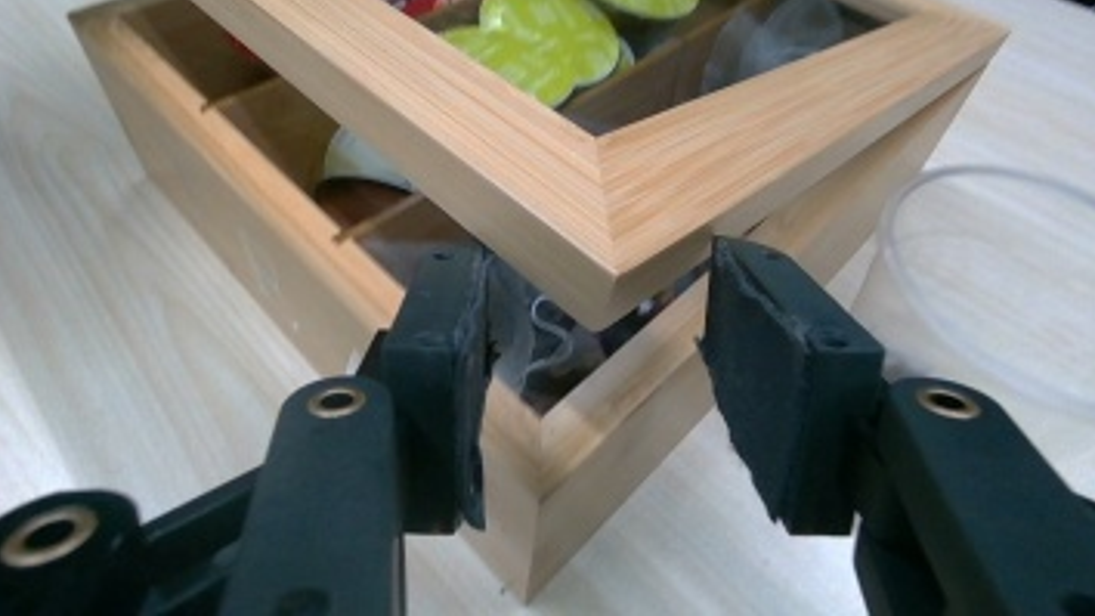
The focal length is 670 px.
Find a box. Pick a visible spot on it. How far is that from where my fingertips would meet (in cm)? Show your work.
Where the fingertips would meet: at (593, 283), depth ≈ 11.2 cm
Box: at (771, 159), depth ≈ 13.2 cm
Forward = object depth - fingertip depth = 13.2 - 11.2 = 2.0 cm
Right of the fingertips ≈ 3.7 cm
Down from the fingertips ≈ -2.3 cm
Distance = sqrt(forward^2 + right^2 + down^2) = sqrt(2.0^2 + 3.7^2 + (-2.3)^2) = 4.8 cm
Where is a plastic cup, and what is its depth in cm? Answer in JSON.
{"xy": [1025, 298], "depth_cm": 18.0}
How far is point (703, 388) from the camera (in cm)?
18.6
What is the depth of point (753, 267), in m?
0.089
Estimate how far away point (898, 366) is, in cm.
15.0
